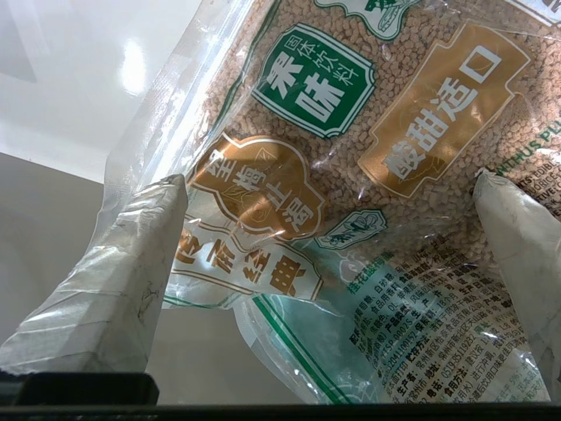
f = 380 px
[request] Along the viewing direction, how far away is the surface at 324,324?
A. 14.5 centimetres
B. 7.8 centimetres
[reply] A
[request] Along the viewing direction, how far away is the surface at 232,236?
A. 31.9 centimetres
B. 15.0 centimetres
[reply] B
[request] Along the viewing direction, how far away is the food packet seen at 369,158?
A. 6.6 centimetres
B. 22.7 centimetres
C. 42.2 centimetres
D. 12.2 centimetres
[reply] D
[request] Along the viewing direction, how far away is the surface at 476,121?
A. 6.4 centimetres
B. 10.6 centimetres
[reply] B
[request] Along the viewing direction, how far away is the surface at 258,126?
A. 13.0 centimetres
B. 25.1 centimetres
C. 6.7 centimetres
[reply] A
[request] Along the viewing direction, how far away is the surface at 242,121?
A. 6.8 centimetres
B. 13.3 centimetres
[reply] B
